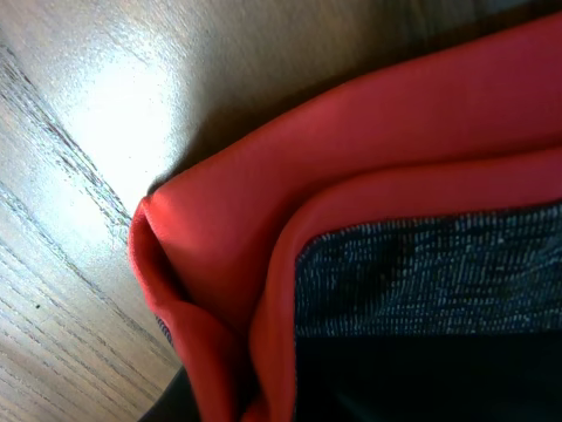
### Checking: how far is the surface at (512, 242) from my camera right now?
The surface at (512, 242) sits about 7.8 cm away.

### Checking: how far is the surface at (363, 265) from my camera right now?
The surface at (363, 265) sits about 8.2 cm away.

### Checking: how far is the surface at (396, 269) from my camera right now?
The surface at (396, 269) sits about 8.1 cm away.

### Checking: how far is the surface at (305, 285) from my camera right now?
The surface at (305, 285) sits about 8.3 cm away.

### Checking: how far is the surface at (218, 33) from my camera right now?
The surface at (218, 33) sits about 6.1 cm away.

